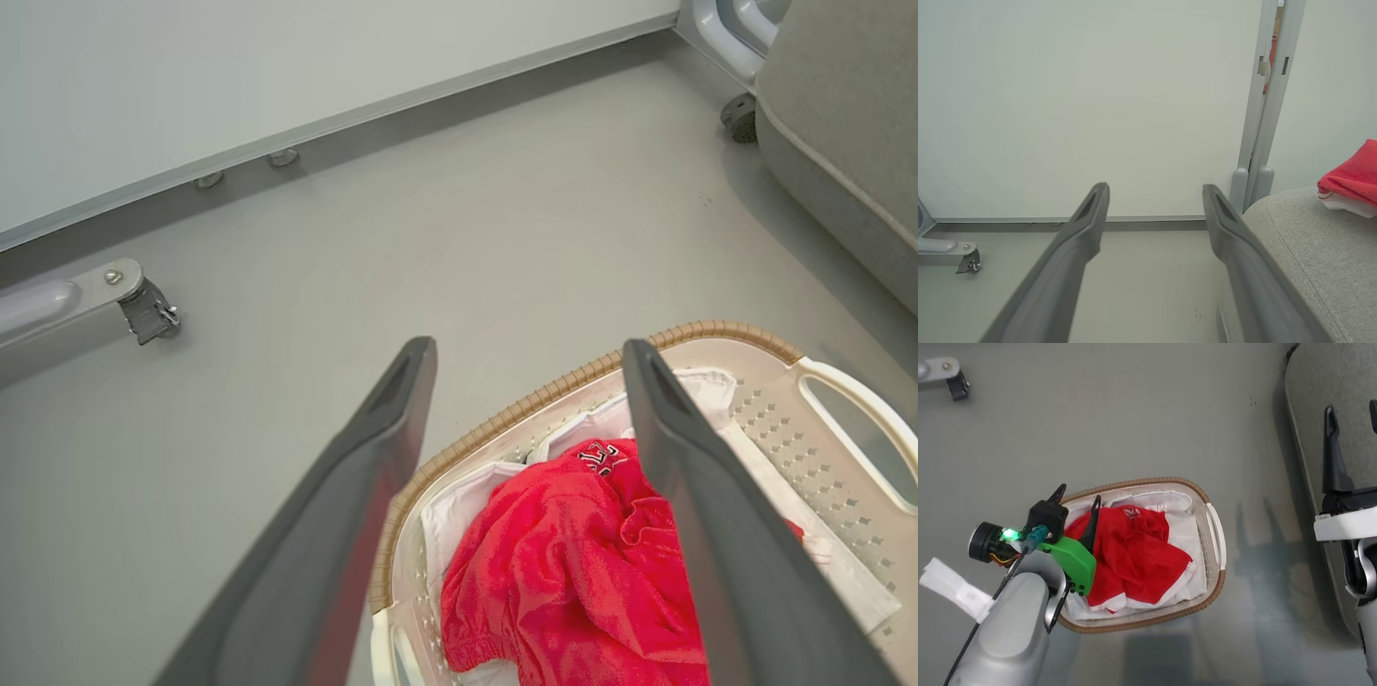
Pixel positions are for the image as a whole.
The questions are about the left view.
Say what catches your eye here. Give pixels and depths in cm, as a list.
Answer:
- garment [573,562]: 27.1 cm

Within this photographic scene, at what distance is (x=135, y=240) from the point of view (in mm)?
643

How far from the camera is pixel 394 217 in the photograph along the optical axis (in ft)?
1.99

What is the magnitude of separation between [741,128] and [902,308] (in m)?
0.30

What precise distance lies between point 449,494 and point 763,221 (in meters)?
0.50

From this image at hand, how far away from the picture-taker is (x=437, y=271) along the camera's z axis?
1.829 feet

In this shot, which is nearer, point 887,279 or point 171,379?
point 887,279

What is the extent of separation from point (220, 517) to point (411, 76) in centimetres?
53.3

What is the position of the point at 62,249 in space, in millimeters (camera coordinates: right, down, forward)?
(-510, -120, 648)

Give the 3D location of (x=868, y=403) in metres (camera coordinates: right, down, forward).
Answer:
(0.241, 0.035, 0.243)

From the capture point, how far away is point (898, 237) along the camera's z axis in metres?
0.36

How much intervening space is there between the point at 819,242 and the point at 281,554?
2.083 ft

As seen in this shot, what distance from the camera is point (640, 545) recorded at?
28.0cm

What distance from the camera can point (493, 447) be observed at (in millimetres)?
317

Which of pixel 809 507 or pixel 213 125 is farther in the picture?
pixel 213 125

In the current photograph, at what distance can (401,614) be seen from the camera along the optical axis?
0.26 m

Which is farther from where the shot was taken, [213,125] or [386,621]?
[213,125]

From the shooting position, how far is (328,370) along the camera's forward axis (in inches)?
20.25
